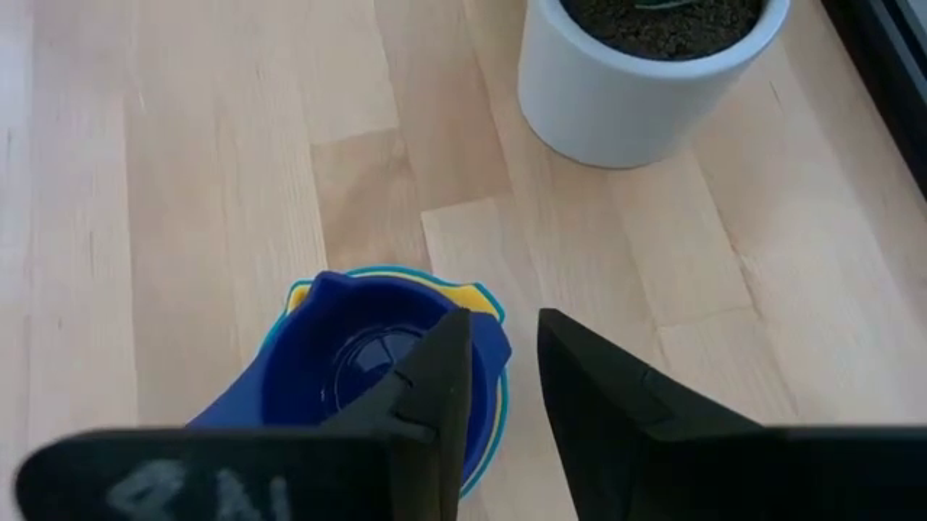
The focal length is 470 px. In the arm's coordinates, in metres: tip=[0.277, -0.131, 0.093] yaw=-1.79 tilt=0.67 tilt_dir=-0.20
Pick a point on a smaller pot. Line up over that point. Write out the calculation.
Smaller pot: at (636, 73)
Going straight down, the gripper lands at: (487, 375)
Gap right in the image ~ 0.052 m
Gap up in the image ~ 0.100 m
Image right, in the arm's axes = (cos(yaw), sin(yaw)) = (cos(-1.79), sin(-1.79)) = (-0.217, -0.976)
Image up, in the arm's axes = (-sin(yaw), cos(yaw)) = (0.976, -0.217)
Move = gap right * image right + gap up * image up = 0.052 * (-0.217, -0.976) + 0.100 * (0.976, -0.217) = (0.086, -0.072) m
Target = tip + move = (0.277, -0.131) + (0.086, -0.072) = (0.363, -0.203) m
Distance to move = sqrt(0.086**2 + (-0.072)**2) = 0.112 m
Already lined up (within 0.02 m)? 0.112 >= 0.02, so no
